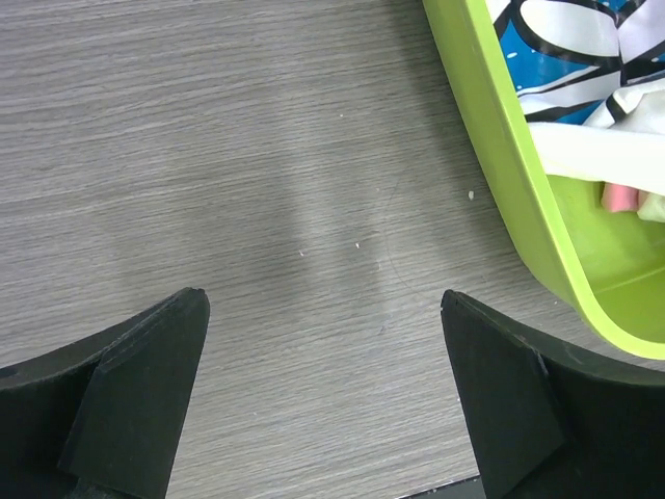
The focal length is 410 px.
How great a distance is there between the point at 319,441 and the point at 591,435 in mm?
216

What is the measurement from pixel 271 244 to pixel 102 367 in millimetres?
164

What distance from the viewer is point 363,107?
244mm

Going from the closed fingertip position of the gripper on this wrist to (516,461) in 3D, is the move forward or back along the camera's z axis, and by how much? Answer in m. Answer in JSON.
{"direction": "back", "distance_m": 0.057}

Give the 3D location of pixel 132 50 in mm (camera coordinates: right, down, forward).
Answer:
(-110, -110, 221)

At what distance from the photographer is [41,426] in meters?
0.064

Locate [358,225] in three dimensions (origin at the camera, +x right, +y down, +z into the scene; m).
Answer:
(0.016, -0.016, 0.250)

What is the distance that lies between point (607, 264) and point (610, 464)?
10.08 inches

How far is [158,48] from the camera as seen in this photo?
8.80 inches

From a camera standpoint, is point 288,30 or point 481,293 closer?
point 288,30

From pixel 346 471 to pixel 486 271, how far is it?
0.518 feet

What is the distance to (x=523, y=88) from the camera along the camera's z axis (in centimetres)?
23.9

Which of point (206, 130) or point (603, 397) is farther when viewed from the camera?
point (206, 130)

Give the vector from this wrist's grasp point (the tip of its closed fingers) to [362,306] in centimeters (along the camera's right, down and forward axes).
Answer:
(2.1, 1.5, 10.5)

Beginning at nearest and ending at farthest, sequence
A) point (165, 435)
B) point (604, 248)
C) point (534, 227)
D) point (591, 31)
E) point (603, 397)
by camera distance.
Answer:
1. point (603, 397)
2. point (165, 435)
3. point (534, 227)
4. point (591, 31)
5. point (604, 248)

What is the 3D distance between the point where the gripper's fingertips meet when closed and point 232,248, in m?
0.107

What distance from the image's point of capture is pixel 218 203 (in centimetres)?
23.5

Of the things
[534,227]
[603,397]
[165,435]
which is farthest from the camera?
[534,227]

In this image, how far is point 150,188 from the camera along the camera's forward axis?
0.748 ft

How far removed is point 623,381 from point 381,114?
0.209 meters

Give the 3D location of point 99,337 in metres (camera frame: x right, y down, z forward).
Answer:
(-0.056, 0.020, 0.096)

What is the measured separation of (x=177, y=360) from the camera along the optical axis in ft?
0.393

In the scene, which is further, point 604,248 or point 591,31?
point 604,248

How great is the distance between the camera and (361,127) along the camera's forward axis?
24.5cm

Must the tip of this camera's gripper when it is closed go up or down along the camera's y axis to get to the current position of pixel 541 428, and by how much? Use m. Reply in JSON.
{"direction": "down", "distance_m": 0.017}

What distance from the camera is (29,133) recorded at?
216mm

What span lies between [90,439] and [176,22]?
0.223 metres
